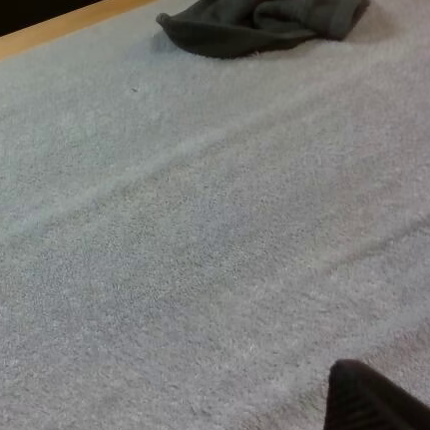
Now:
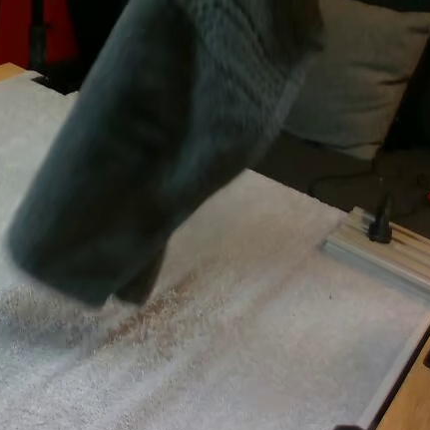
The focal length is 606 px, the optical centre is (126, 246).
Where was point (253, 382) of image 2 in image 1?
out of view
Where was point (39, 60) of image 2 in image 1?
out of view
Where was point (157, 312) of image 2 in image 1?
out of view
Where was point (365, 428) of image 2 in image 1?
out of view
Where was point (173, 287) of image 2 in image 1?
out of view
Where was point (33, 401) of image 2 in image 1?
[314, 286]
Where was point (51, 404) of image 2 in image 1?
[335, 292]
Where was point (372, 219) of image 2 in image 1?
out of view
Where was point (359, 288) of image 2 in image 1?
out of view
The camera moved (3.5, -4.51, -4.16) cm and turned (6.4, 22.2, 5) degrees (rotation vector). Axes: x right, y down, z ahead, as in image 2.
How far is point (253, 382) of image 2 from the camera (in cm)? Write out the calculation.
Same point in image 1: out of view, so can't triangulate
Depth ~ 46.5 cm
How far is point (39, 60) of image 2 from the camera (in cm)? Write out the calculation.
Same point in image 1: out of view, so can't triangulate
Depth ~ 106.3 cm
